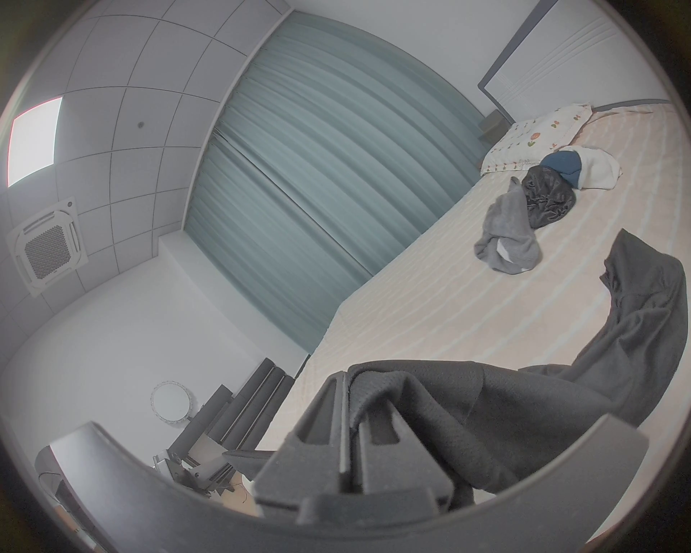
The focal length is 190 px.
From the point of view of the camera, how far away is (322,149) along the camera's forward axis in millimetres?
1428

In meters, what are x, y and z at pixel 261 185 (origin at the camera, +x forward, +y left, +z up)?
(1.724, 0.866, 0.948)

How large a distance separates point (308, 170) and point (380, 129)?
0.720 meters

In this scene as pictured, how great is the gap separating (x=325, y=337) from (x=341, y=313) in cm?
24.0

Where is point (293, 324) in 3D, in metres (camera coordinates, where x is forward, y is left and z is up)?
(2.456, 0.700, -0.650)

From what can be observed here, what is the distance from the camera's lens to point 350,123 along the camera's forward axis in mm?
1273

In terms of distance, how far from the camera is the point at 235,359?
87.22 inches

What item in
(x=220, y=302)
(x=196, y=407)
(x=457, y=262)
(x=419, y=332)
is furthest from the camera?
(x=220, y=302)

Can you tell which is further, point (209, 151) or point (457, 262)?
point (209, 151)

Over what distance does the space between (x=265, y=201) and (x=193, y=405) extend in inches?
98.42

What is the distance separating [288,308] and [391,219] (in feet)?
5.433

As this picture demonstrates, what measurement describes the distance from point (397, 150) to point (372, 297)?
116.3 cm

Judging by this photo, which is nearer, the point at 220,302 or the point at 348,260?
the point at 348,260

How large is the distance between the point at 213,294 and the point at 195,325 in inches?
20.23

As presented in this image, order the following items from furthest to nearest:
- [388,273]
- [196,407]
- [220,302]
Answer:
1. [220,302]
2. [196,407]
3. [388,273]

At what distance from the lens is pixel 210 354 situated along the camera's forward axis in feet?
6.678

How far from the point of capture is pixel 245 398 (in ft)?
5.700

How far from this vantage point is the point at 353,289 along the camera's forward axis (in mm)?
1923

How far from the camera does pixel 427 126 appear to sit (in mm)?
1128

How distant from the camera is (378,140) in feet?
4.208

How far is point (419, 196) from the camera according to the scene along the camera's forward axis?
1380 millimetres

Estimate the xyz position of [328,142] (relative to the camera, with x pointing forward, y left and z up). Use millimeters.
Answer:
(1389, 140, 1151)

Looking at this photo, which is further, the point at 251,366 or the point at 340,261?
the point at 251,366
